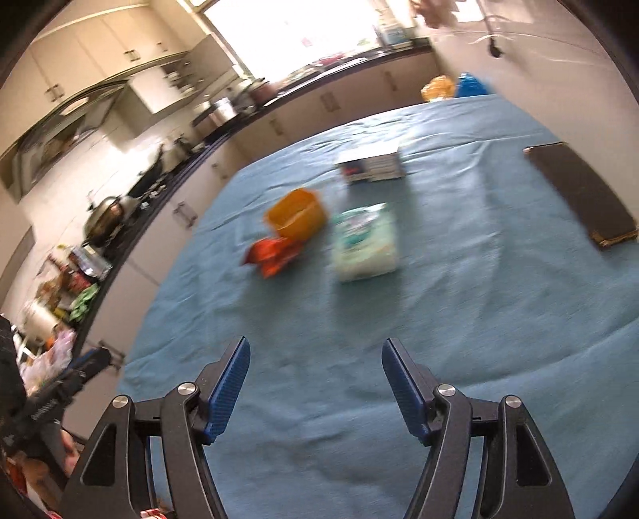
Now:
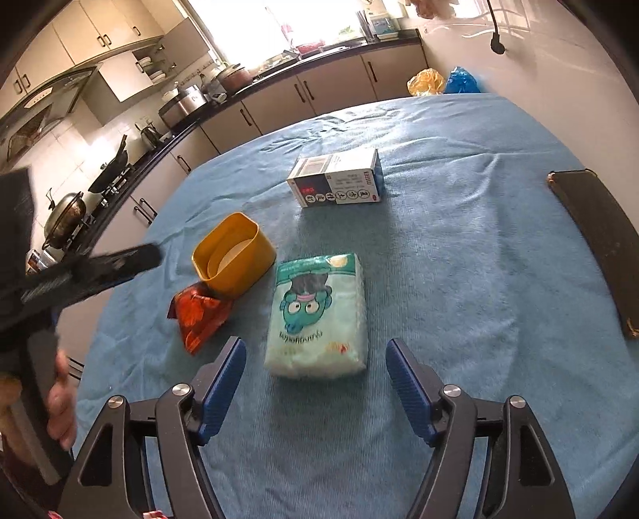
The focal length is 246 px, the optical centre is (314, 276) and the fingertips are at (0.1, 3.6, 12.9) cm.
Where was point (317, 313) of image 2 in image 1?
[365, 234]
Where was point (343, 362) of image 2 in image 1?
[385, 258]
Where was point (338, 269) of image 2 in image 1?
[377, 211]
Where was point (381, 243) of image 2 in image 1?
[405, 200]
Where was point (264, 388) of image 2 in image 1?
[329, 292]
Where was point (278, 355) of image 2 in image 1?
[341, 262]
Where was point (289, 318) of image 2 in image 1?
[346, 239]
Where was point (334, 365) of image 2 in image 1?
[379, 261]
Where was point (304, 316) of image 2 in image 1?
[356, 236]
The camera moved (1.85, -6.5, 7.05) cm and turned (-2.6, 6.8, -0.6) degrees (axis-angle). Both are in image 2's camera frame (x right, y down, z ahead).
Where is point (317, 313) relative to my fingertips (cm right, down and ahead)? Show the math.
Match in image 1: (365, 234)
Lens distortion: small
Without the rotation = (365, 234) rotated by (2.6, -6.8, 0.6) degrees = (336, 224)
Parallax in y = 224 - 313 = -89 px
Pixels from centre = 224 - 276 = -52 px
Depth = (focal length × move down - pixels from centre × move ahead) / parallax = (246 × (-6.5) - (-52) × 7.05) / (-89) = (-1599 - (-366.6)) / (-89) = -1232.4 / (-89) = 13.8 cm
Right of the camera = (x - centre x) × depth / focal length = (317 - 314) × 13.8 / 246 = 0.2 cm
Down from the camera = (y - centre y) × depth / focal length = (313 - 276) × 13.8 / 246 = 2.1 cm
From the fingertips = (right, down, depth) - fingertips = (0.2, 2.1, 13.8) - (0.1, 3.6, 12.9) = (0.1, -1.5, 0.9) cm
Between the fingers? maybe
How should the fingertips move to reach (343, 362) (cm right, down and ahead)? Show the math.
Match in image 1: (385, 258)
Lens distortion: small
Without the rotation = (385, 258) rotated by (2.6, -6.8, 0.6) degrees = (355, 248)
Parallax in y = 248 - 362 = -114 px
Pixels from centre = 248 - 276 = -28 px
Depth = (focal length × move down - pixels from centre × move ahead) / parallax = (246 × (-6.5) - (-28) × 7.05) / (-114) = (-1599 - (-197.4)) / (-114) = -1401.6 / (-114) = 12.3 cm
Right of the camera ≈ 1.5 cm
Down from the camera ≈ 4.5 cm
From the fingertips = (right, down, depth) - fingertips = (1.5, 4.5, 12.3) - (0.1, 3.6, 12.9) = (1.4, 0.9, -0.6) cm
Between the fingers? yes
